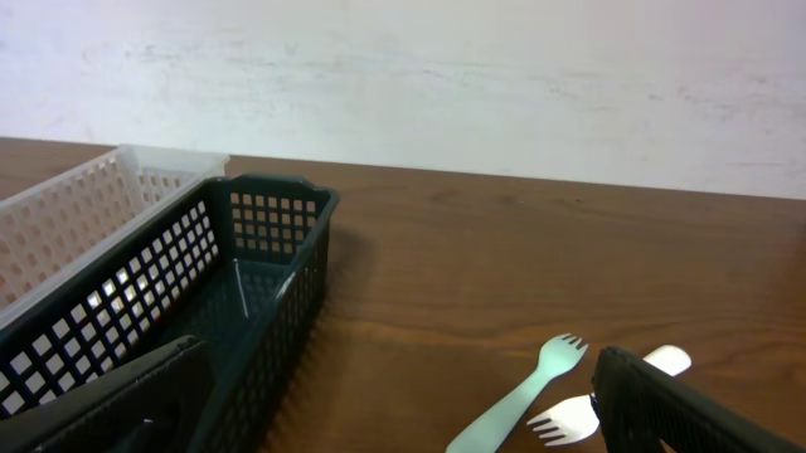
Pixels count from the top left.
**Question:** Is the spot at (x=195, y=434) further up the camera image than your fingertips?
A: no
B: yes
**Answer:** A

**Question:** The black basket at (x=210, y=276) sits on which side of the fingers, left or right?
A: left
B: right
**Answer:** A

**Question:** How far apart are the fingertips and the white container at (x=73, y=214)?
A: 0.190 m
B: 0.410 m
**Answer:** B

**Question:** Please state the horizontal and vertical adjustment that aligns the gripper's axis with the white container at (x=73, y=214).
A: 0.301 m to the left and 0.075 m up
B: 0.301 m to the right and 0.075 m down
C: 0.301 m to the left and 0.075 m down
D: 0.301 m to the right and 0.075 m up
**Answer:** C

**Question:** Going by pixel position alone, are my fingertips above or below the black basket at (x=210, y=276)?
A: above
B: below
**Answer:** B

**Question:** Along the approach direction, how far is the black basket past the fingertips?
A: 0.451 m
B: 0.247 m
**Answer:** B

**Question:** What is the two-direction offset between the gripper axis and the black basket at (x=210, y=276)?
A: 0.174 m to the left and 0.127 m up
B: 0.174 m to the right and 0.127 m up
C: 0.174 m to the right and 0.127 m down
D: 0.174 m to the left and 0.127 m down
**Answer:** D

